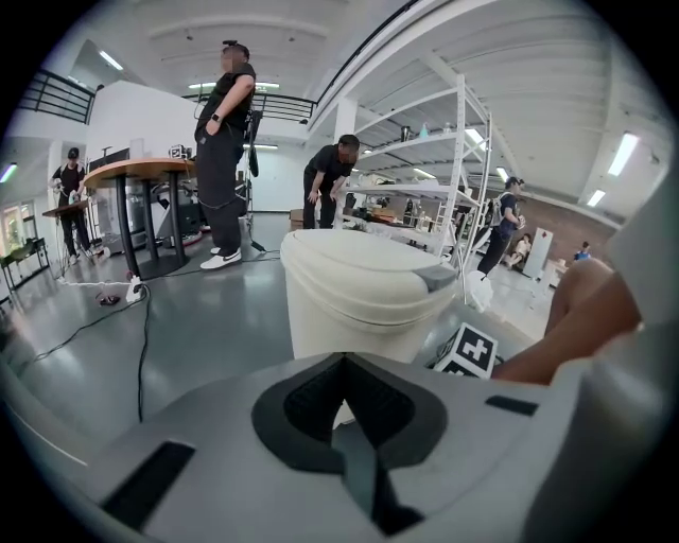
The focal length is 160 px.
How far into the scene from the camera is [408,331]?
0.143m

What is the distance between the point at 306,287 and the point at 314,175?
6.766ft

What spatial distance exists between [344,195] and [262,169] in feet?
12.359

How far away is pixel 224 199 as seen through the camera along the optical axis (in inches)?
33.52

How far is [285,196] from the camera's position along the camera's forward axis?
16.465 feet

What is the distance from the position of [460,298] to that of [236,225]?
195.9cm

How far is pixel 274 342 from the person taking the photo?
0.536 m

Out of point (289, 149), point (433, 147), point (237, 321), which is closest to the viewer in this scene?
point (237, 321)

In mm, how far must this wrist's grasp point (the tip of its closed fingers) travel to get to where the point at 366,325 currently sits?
24

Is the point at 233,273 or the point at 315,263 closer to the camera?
the point at 315,263

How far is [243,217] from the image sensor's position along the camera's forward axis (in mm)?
2217

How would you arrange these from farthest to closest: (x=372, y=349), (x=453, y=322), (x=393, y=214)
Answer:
1. (x=393, y=214)
2. (x=453, y=322)
3. (x=372, y=349)

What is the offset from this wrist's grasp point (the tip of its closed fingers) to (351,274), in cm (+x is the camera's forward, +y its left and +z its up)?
(2.9, -0.1, 5.2)

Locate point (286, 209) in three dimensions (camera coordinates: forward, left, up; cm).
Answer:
(520.0, 188.8, 222.0)

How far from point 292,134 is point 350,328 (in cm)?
539.6

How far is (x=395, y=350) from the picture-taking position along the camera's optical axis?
0.157m

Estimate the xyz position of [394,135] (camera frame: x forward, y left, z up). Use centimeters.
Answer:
(172.5, -72.0, 188.5)

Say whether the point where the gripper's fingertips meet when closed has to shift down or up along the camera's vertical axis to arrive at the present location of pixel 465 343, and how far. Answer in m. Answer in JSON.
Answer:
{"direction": "down", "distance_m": 0.041}

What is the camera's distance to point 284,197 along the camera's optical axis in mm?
5019

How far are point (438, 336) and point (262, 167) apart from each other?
6.014m

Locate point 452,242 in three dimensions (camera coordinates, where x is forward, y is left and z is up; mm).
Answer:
(1194, -947, 263)

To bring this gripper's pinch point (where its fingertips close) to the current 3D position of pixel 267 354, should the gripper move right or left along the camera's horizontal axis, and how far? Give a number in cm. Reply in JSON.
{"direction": "left", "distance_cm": 25.6}

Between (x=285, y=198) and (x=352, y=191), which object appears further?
(x=285, y=198)

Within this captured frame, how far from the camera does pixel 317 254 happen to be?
0.574ft

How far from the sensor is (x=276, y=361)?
466mm

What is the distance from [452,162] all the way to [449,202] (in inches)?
34.66
